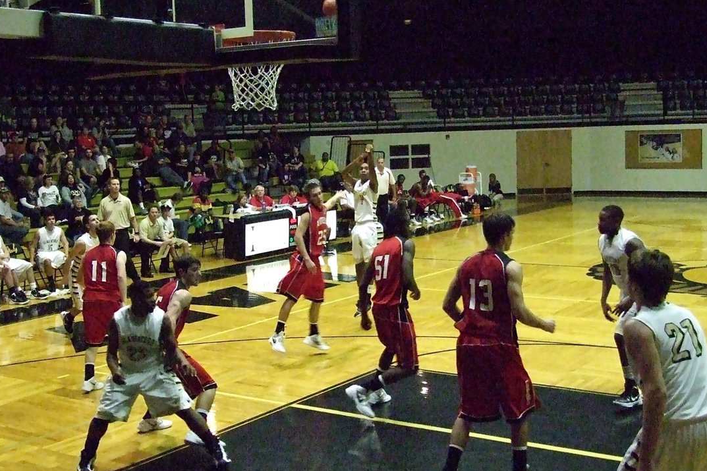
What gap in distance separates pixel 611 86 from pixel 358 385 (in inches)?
927

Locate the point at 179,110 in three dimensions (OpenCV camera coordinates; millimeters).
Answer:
(-4624, -3310, 23303)

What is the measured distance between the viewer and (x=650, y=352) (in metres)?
3.27

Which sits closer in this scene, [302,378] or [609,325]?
[302,378]

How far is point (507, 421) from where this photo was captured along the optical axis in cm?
491

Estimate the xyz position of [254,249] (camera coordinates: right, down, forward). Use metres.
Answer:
(-1.79, 0.26, 15.77)

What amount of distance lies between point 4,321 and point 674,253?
10575mm

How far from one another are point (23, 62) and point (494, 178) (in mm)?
13236

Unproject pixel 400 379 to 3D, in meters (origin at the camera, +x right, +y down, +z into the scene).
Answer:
(0.35, 1.06, 6.45)

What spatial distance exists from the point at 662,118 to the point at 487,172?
5.62 m

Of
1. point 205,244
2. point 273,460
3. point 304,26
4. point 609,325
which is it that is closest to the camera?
point 273,460

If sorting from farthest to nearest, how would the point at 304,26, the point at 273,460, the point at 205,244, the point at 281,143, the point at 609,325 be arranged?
the point at 281,143, the point at 205,244, the point at 609,325, the point at 304,26, the point at 273,460

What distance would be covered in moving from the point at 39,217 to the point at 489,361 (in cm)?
1171

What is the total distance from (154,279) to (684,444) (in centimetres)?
1121

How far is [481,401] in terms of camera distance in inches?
194

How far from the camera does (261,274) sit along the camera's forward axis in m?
14.0

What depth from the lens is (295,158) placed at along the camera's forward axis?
885 inches

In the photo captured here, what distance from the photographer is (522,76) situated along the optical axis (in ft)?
91.6

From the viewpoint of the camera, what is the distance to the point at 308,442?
612 cm

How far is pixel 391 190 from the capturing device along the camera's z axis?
12.1 m

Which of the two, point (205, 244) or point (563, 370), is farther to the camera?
point (205, 244)

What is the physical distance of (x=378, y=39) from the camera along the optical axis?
27.2 meters

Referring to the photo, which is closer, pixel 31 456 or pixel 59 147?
pixel 31 456
